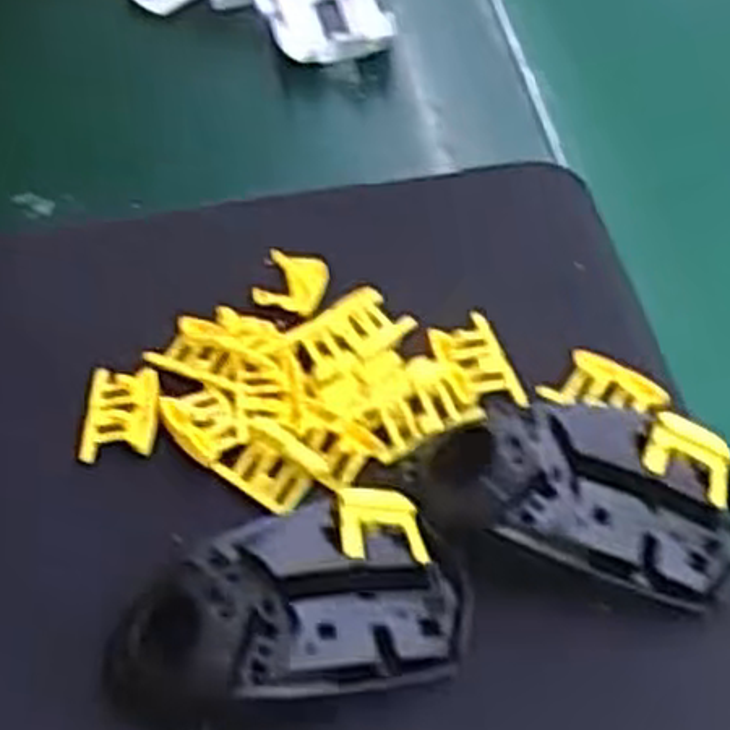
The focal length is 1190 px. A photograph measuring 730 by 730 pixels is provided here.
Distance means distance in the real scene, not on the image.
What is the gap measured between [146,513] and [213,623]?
7.7cm

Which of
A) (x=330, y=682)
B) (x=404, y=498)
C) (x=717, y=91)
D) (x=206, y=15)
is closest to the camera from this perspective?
(x=330, y=682)

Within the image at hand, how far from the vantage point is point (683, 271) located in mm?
1564

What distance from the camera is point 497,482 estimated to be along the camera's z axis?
0.407 m

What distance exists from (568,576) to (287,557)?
0.094m

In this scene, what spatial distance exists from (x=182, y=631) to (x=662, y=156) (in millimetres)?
1217

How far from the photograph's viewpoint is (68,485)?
44.9 centimetres

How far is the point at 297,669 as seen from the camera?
37.3 centimetres

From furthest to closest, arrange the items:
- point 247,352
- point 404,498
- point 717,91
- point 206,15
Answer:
point 717,91 → point 206,15 → point 247,352 → point 404,498

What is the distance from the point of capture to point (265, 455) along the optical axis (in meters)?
0.446

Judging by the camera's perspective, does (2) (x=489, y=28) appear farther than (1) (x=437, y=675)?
Yes

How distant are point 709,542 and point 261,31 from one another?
36.4 cm

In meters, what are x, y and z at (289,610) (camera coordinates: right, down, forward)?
(-0.024, 0.077, 0.379)

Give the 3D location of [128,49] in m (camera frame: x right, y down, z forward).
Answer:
(-0.133, -0.178, 0.655)

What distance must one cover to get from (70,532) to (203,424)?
64 millimetres

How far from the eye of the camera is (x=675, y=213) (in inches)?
59.51

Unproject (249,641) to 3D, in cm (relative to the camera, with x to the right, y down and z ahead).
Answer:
(-3.7, 8.6, 37.6)

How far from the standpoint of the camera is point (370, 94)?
2.014ft

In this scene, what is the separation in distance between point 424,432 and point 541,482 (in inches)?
2.41

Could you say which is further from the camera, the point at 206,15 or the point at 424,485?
the point at 206,15

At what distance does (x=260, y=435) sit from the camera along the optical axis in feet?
1.474

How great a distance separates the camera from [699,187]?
4.863ft

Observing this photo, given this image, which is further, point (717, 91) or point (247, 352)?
point (717, 91)
